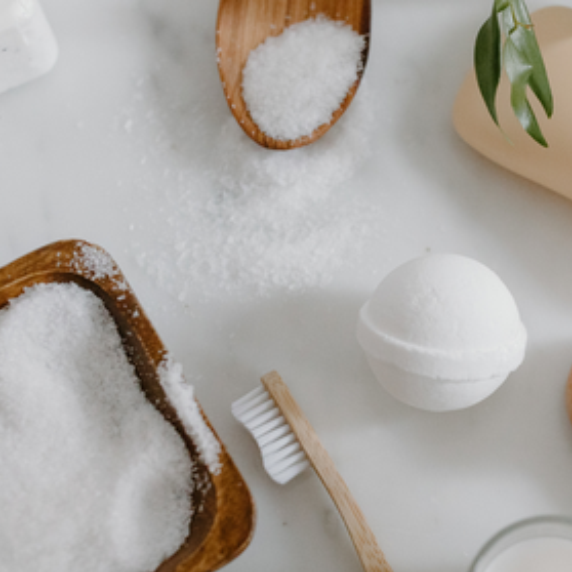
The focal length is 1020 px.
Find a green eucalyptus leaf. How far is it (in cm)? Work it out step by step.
Pixel: (521, 83)
Opposite edges: (513, 29), (540, 144)
Span in the image = sqrt((540 - 513)^2 + (144 - 29)^2) = 118 px
Real span ≈ 3.9 cm
Distance = focal length * real span / span in the image = 1020 * 3.9 / 118 = 33.7 cm
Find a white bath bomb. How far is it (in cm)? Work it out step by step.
Pixel: (441, 333)
Opposite edges: (357, 329), (525, 337)
Span in the image = sqrt((525 - 357)^2 + (337 - 329)^2) = 168 px
Real span ≈ 5.8 cm
Distance = focal length * real span / span in the image = 1020 * 5.8 / 168 = 35.2 cm
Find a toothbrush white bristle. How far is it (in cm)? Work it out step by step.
Pixel: (271, 435)
Opposite edges: (247, 394), (294, 476)
Span in the image = sqrt((294 - 247)^2 + (476 - 394)^2) = 95 px
Real span ≈ 3.5 cm
Distance = focal length * real span / span in the image = 1020 * 3.5 / 95 = 37.6 cm
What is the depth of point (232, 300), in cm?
39.6
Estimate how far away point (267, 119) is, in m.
0.393
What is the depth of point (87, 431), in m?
0.348
